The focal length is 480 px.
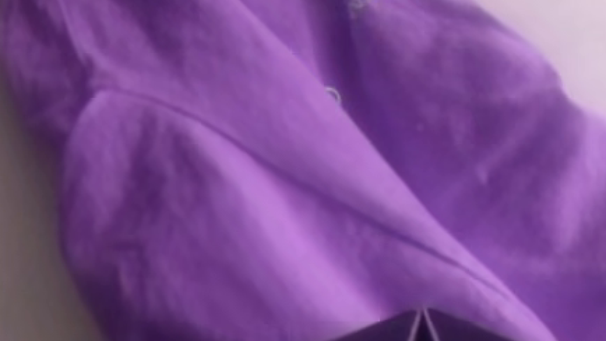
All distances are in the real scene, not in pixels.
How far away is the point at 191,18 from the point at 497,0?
13.7cm

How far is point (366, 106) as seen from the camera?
152mm

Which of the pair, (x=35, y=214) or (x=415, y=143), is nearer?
(x=415, y=143)

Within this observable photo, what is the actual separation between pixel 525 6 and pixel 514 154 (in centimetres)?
10.5

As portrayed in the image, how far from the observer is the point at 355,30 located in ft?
0.508

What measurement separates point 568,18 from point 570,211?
0.385ft

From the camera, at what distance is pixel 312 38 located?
158 millimetres

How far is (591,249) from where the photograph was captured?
12.1cm

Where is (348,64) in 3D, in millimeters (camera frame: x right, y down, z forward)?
(14, -35, 156)

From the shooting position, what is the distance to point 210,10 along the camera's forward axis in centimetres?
15.4

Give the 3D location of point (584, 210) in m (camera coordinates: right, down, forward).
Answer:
(0.082, 0.011, 0.124)

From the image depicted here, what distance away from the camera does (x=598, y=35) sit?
0.615 ft

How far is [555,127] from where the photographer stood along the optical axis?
128 millimetres

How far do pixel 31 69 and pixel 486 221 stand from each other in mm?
188

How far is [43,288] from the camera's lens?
20.2 cm

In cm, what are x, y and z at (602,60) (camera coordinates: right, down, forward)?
(13.3, -5.3, 18.4)

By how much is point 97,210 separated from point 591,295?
15.0cm

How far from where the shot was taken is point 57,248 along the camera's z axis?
0.673 ft

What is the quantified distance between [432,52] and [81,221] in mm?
122
